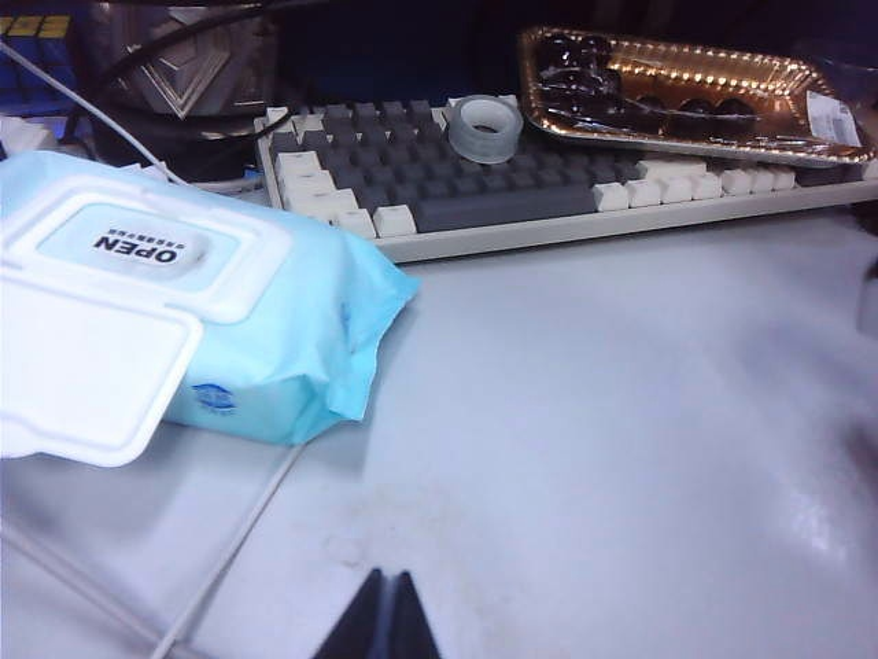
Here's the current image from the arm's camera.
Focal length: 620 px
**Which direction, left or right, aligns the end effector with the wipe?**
left

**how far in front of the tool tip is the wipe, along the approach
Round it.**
13 cm

